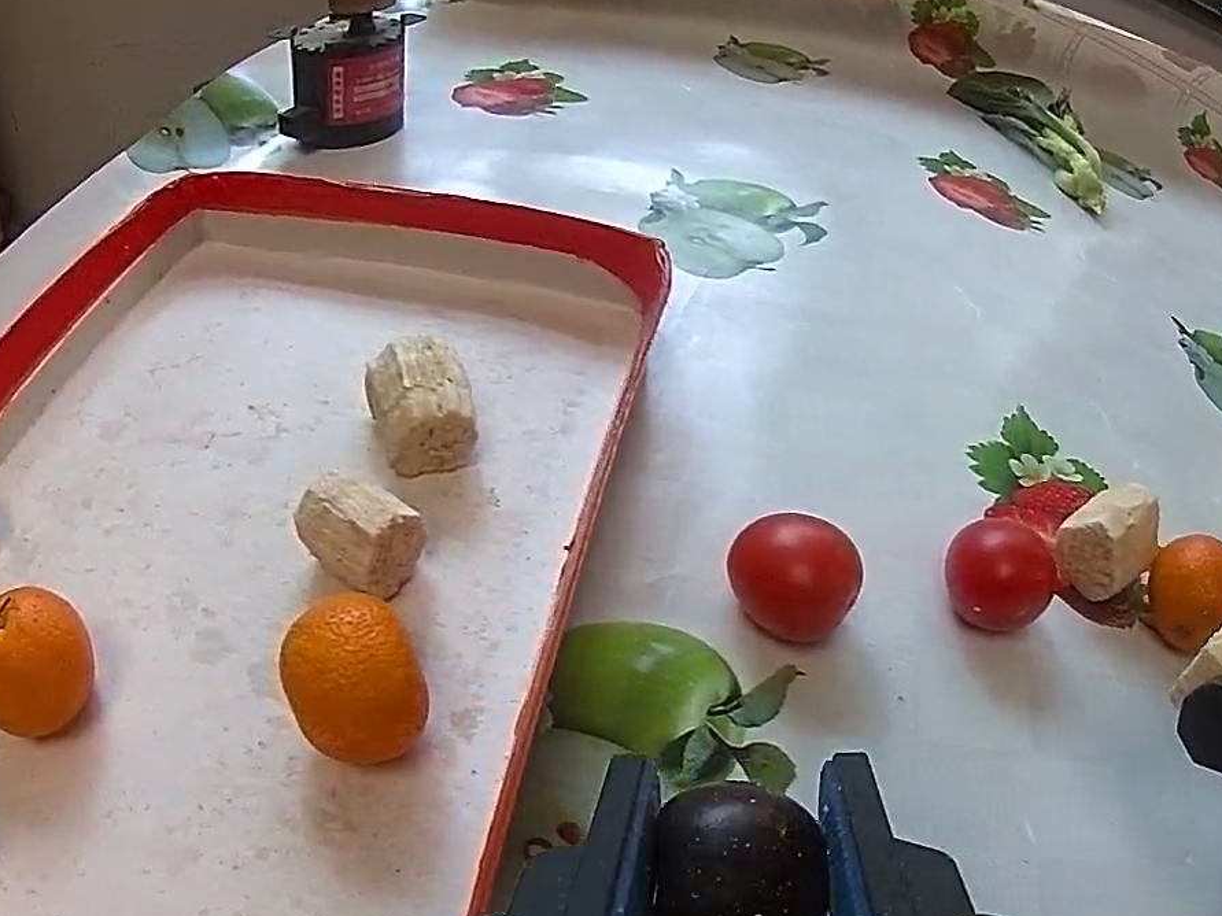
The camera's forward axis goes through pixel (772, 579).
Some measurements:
Query: What is the position of the red label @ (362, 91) in cm, measured from the camera along the axes x right, y up, z forward?
Result: (-17.5, 22.1, 32.6)
Query: Estimate the camera-relative 3D coordinates of the dark round plum. Units: cm. Axes: x right, y up, z forward.
Result: (0.1, -4.2, 10.2)
